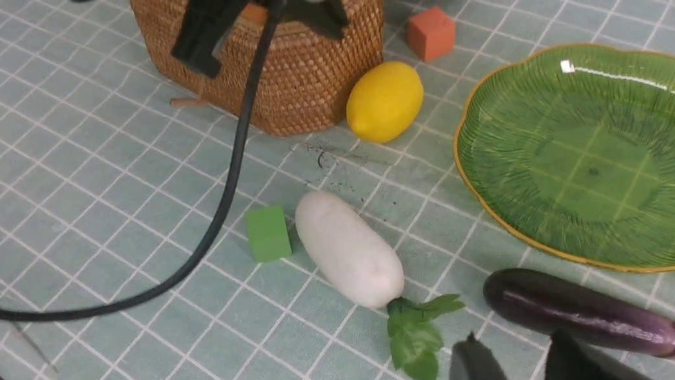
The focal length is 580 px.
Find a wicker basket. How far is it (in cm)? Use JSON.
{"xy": [316, 66], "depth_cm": 53.6}
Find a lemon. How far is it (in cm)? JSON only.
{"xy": [385, 101], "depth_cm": 54.6}
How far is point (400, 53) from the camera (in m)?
0.659
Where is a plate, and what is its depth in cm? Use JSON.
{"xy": [572, 146], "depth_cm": 55.7}
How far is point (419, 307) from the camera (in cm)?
46.9
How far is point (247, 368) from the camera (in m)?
0.483
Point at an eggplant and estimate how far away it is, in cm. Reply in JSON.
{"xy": [537, 301], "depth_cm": 44.1}
